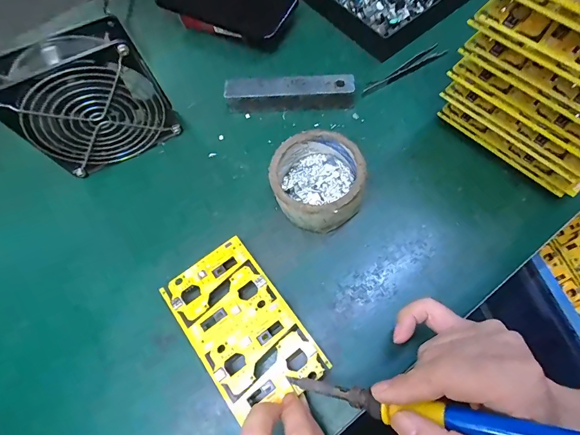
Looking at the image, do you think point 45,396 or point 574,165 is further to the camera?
point 45,396

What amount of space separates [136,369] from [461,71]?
0.379 meters

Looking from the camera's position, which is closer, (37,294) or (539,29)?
(539,29)

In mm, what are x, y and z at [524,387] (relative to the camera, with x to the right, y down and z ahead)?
(128, 93, 185)

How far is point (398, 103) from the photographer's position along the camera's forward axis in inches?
15.50

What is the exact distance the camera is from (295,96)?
380mm

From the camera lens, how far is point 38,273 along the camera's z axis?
1.216 feet

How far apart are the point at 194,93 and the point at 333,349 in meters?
0.321

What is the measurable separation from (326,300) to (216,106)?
250 millimetres

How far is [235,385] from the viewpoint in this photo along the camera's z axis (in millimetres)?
282

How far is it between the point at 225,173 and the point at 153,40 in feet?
0.757

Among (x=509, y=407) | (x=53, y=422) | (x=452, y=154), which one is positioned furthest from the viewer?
(x=452, y=154)

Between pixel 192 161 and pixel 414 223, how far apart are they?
0.780 ft

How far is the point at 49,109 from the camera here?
0.320m

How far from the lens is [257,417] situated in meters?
0.232

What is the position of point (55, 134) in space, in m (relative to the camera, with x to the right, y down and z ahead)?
(-0.206, -0.074, 0.340)

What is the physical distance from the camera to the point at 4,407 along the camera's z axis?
12.44 inches

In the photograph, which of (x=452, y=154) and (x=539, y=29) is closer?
(x=539, y=29)

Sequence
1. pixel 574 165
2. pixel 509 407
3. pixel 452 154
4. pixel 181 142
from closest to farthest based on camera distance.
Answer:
1. pixel 509 407
2. pixel 574 165
3. pixel 452 154
4. pixel 181 142

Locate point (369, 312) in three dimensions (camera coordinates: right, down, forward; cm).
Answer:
(6.9, 8.3, 30.7)

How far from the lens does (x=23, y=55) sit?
31.1 centimetres

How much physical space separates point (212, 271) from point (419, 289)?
18.4cm

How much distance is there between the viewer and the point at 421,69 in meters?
0.401
